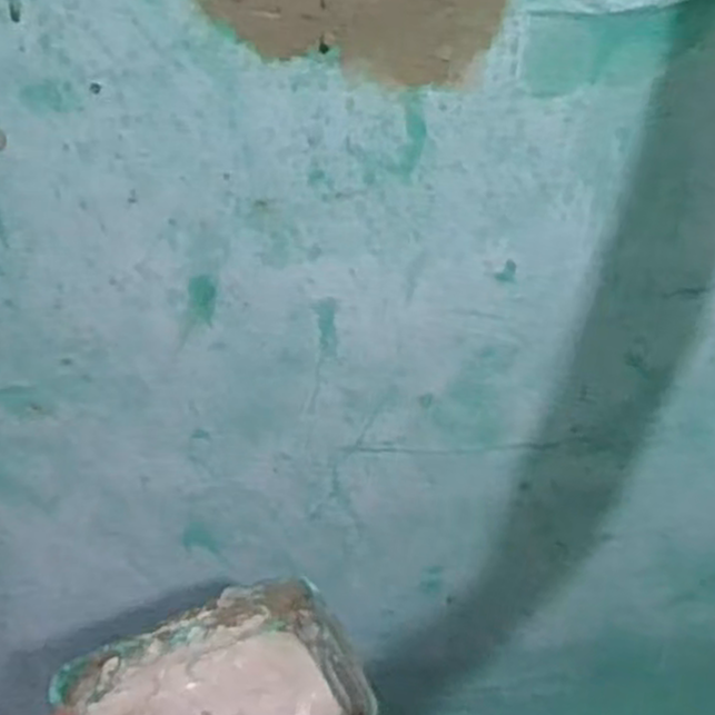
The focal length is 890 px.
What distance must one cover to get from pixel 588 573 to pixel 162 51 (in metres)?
0.620

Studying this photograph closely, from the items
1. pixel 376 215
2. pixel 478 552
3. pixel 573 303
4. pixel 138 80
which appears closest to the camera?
pixel 138 80

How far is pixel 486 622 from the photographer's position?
87.2cm

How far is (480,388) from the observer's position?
1.967ft

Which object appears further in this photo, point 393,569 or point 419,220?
point 393,569

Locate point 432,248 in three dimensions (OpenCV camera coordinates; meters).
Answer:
(0.042, -0.061, 0.501)

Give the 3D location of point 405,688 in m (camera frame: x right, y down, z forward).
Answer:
(0.053, 0.366, 0.965)

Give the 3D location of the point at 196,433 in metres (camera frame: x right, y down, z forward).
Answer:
(-0.110, 0.052, 0.602)

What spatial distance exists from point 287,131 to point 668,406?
360mm

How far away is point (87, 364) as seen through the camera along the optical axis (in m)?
0.540

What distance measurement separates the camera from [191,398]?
574 millimetres

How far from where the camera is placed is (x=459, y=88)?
0.427 meters

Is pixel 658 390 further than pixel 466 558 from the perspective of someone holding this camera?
No

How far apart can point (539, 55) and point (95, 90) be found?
0.676 ft

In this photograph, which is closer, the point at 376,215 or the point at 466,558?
the point at 376,215

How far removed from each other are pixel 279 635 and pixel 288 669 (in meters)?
0.030

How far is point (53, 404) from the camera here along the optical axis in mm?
563

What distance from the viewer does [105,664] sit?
0.532m

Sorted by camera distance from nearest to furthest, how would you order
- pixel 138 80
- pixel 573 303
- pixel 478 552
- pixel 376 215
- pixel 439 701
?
1. pixel 138 80
2. pixel 376 215
3. pixel 573 303
4. pixel 478 552
5. pixel 439 701

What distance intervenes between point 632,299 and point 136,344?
0.306m

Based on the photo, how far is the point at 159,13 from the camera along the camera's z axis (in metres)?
0.384

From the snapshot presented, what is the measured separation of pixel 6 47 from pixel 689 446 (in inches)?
21.28

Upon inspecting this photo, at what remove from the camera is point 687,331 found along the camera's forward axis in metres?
0.581
